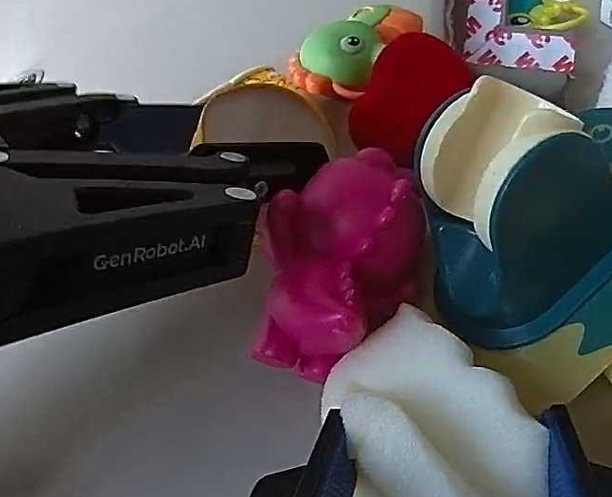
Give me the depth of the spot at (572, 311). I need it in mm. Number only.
128
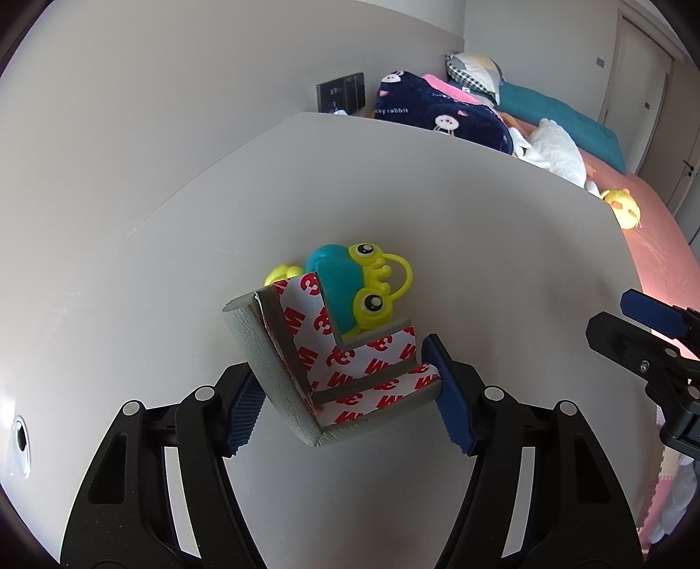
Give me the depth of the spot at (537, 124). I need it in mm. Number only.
1174
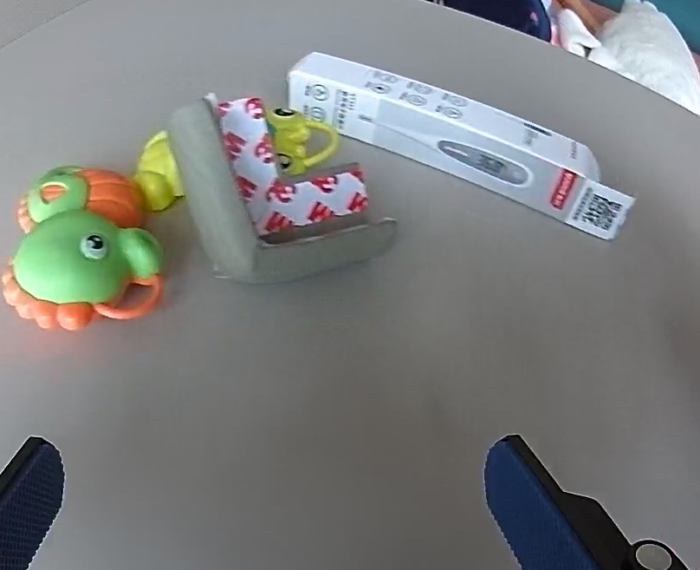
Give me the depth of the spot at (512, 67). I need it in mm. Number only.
334
